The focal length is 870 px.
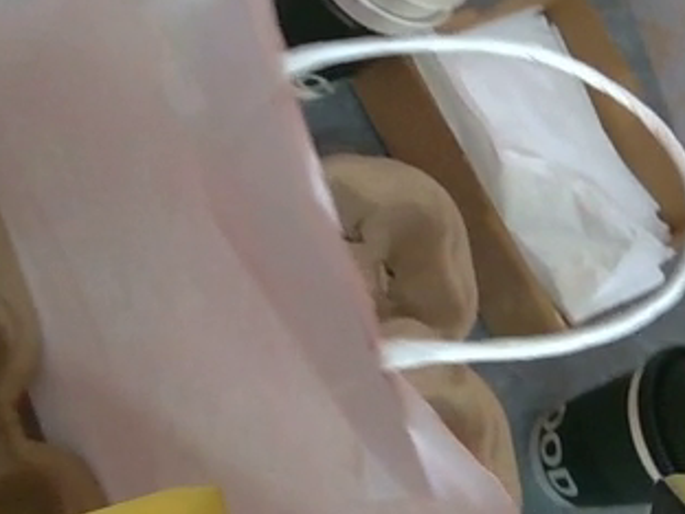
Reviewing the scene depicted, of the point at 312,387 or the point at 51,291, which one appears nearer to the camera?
the point at 312,387

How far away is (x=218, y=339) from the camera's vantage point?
0.838 ft

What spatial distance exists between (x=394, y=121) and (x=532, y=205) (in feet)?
0.36

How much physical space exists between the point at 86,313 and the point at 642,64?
0.63 m

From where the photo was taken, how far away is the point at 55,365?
1.098 ft

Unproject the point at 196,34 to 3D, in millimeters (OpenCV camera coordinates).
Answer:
(-37, -57, 223)

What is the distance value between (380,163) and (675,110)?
0.50 meters

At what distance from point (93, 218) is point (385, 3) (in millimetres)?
214

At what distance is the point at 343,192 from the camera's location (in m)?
0.45

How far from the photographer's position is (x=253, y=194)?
21.5 centimetres

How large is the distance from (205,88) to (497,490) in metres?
0.12

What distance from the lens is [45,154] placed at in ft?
1.00

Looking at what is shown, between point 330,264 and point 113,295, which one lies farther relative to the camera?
point 113,295

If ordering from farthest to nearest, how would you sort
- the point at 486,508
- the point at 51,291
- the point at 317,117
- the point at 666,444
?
the point at 317,117 → the point at 666,444 → the point at 51,291 → the point at 486,508

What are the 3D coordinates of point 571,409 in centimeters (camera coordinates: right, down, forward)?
(13.8, 9.2, 51.5)

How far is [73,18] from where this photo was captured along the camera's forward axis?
0.25 m

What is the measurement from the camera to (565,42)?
670 millimetres

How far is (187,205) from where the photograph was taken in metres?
0.25

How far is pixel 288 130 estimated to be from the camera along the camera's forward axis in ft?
0.62

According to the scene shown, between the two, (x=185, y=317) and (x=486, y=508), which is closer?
(x=486, y=508)

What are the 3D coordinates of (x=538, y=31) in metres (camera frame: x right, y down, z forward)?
(0.153, -0.176, 0.654)

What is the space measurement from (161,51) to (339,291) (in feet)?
0.30

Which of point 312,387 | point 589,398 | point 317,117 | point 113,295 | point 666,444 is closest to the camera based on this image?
point 312,387
